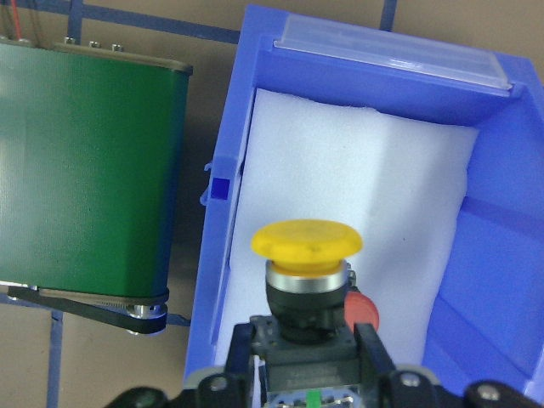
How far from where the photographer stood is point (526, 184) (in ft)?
0.81

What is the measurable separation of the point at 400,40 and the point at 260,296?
0.694ft

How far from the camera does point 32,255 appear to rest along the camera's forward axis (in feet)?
0.85

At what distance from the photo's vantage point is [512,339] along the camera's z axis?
23.9 cm

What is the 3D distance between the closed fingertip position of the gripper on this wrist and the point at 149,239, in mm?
143

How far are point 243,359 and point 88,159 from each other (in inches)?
7.08

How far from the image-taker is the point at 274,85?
27.9cm

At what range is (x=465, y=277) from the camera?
0.961ft

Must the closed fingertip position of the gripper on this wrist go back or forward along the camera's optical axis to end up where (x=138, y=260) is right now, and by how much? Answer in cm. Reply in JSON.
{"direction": "forward", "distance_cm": 10.3}

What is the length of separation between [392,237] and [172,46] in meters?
0.23

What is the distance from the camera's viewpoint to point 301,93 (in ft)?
0.94

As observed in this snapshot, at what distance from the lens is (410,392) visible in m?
0.11

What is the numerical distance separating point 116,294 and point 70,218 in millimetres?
59

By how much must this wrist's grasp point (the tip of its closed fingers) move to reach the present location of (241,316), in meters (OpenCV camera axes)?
(-0.037, 0.032, 0.156)

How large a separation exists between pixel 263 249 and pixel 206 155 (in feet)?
0.60

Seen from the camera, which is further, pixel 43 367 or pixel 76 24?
pixel 43 367

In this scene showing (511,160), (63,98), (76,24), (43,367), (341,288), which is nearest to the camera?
(341,288)

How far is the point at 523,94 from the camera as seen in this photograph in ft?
0.85

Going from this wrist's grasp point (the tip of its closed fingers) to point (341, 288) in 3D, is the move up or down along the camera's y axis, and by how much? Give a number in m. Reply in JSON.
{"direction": "up", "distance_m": 0.026}

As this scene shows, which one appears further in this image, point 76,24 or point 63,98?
point 76,24

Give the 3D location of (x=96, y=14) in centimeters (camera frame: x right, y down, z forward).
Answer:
(-13.4, -14.4, 29.8)

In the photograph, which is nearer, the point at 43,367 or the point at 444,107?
the point at 444,107

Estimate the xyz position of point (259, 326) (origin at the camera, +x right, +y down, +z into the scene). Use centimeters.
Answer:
(-0.5, 4.8, 15.4)

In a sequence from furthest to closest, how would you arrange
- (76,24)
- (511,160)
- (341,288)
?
(76,24) → (511,160) → (341,288)

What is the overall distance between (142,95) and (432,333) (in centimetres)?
28.3

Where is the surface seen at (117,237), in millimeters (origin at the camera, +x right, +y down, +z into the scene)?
(-102, 22, 260)

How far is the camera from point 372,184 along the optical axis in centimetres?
30.2
